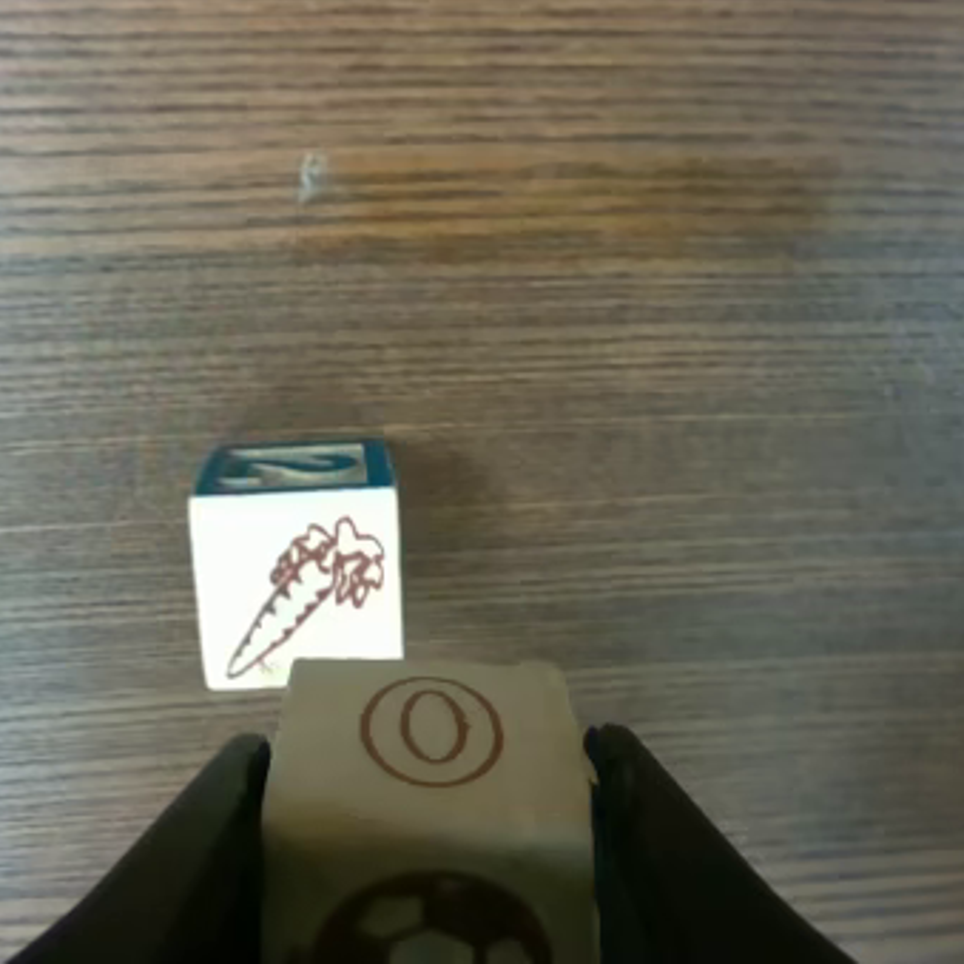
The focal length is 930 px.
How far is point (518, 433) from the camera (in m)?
0.160
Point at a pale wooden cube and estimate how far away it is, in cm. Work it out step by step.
Location: (294, 504)
Endpoints: (195, 569), (397, 558)
Apparent size = sqrt((397 - 195)**2 + (569 - 558)**2) = 202 px
Real size ~ 2.8 cm
Depth = focal length * real size / apparent size = 930 * 2.8 / 202 = 12.9 cm
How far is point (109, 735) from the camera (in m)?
0.168
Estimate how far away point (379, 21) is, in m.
0.142
